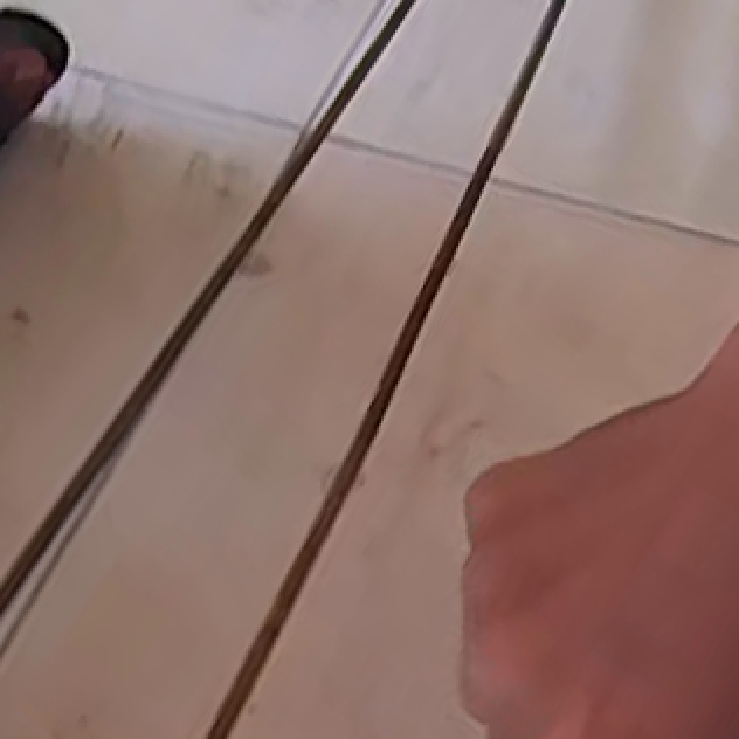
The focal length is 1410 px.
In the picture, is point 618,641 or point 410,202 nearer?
point 618,641

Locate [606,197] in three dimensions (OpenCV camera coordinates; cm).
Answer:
(13.2, -9.6, 77.8)

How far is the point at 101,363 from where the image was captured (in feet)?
2.472

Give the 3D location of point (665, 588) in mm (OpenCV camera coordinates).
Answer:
(59, 43, 283)

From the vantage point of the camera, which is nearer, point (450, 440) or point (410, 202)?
point (450, 440)

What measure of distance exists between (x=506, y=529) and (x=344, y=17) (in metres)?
0.623

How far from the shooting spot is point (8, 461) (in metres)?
0.731

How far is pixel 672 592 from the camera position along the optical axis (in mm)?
283

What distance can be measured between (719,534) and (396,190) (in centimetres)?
54.0

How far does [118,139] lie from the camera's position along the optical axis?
0.837m

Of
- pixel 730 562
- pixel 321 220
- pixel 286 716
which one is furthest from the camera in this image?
pixel 321 220

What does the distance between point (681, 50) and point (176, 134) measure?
0.980 ft

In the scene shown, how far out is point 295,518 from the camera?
2.276 ft

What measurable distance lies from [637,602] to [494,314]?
467 mm

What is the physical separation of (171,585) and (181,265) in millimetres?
189

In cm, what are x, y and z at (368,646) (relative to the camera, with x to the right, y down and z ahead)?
(0.0, 12.7, 66.1)

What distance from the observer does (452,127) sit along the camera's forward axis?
0.819 meters

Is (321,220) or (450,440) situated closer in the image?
(450,440)

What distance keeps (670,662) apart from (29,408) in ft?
1.716

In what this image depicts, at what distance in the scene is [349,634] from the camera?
2.177 feet

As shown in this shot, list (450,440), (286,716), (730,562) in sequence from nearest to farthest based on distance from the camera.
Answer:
1. (730,562)
2. (286,716)
3. (450,440)

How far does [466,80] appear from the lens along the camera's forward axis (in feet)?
2.751

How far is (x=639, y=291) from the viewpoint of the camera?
2.442 ft
